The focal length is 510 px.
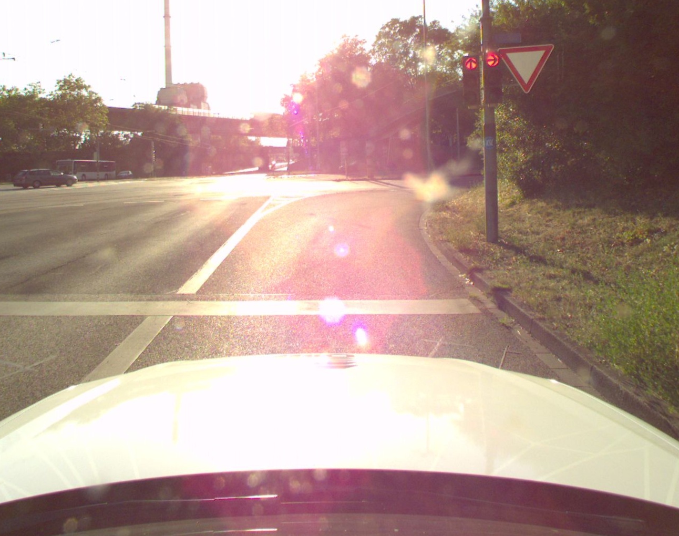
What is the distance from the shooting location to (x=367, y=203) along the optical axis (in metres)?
17.4

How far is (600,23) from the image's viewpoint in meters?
8.09

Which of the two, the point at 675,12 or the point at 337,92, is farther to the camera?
the point at 337,92

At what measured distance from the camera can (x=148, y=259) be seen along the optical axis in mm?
8102

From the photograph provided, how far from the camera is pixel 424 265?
24.8ft

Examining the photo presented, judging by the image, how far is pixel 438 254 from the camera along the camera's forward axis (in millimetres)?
8412

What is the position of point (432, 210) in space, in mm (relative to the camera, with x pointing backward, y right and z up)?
(-13454, 2379, 1505)

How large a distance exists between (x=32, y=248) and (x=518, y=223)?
8.90 m

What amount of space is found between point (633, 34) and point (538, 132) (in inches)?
105

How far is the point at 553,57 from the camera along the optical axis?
9460mm

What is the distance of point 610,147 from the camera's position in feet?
31.1

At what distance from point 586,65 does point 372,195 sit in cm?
1196

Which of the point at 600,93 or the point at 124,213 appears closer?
the point at 600,93

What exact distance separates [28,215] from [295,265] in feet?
39.5

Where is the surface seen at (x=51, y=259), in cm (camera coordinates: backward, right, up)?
(-805, -465, 12)

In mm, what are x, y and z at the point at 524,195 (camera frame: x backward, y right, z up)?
(-12315, 4341, 1738)

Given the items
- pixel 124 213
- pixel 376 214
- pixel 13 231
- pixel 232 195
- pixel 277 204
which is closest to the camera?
pixel 13 231

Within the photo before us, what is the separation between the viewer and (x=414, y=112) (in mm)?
55525

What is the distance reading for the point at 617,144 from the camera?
8.38 meters

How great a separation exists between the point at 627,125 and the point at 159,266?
8668 mm

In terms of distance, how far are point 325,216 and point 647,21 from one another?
8.09 metres

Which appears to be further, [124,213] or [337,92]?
[337,92]

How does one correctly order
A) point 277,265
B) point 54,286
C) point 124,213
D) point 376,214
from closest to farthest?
point 54,286, point 277,265, point 376,214, point 124,213
